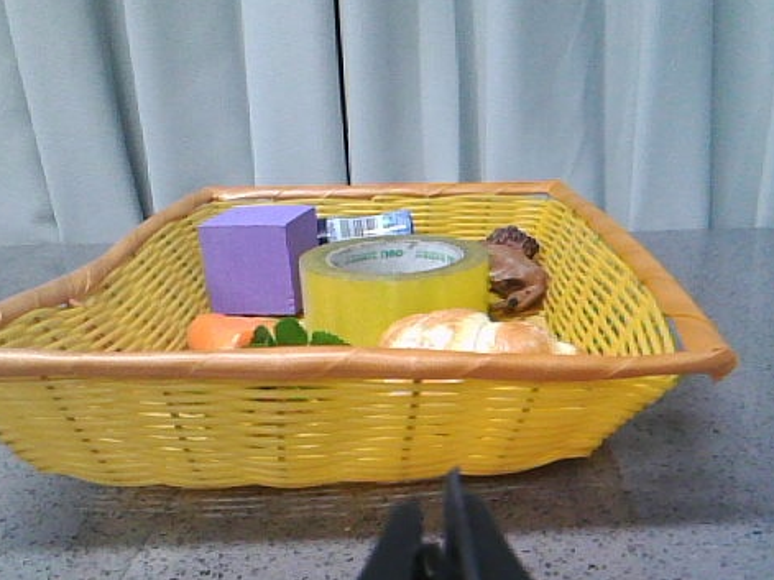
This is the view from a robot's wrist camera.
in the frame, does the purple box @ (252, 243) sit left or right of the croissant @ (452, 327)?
left
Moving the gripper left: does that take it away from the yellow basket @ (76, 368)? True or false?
false
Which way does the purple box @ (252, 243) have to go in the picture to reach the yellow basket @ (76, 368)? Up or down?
down
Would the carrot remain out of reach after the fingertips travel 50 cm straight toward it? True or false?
false
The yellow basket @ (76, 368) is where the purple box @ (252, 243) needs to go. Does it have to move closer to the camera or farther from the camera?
closer
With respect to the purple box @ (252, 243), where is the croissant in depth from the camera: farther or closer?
closer
